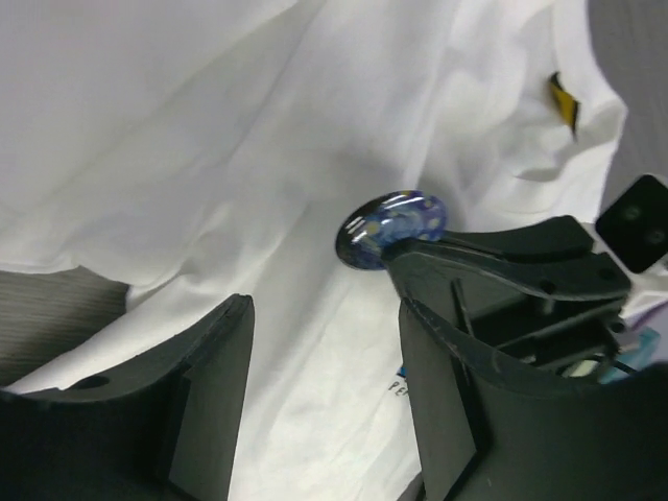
Say which is nearer to the lens: the yellowish label seen at (564, 102) or the small dark-blue round brooch seen at (391, 228).
Options: the yellowish label | the small dark-blue round brooch
Answer:
the small dark-blue round brooch
Tell me how far into the scene the surface at (603, 26) sits, measured from the camera.
Options: 0.270 m | 0.141 m | 0.516 m
Answer:
0.270 m
camera to the surface at (198, 128) distance pls
Options: 0.039 m | 0.021 m | 0.076 m | 0.145 m
Answer:
0.145 m
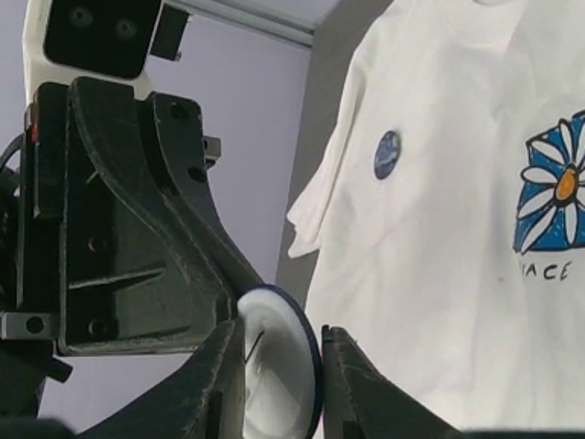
Say which is nearer to the lens: the surface at (107, 214) or the garment seen at (492, 331).
Options: the surface at (107, 214) | the garment seen at (492, 331)
Answer:
the surface at (107, 214)
Tell me how far into the scene the surface at (186, 237) sits, measured from the camera.
Options: 0.176 m | 0.091 m
Answer:
0.176 m
camera to the brooch seen at (279, 397) distance pls
Options: 0.075 m | 0.041 m | 0.139 m
Answer:
0.139 m
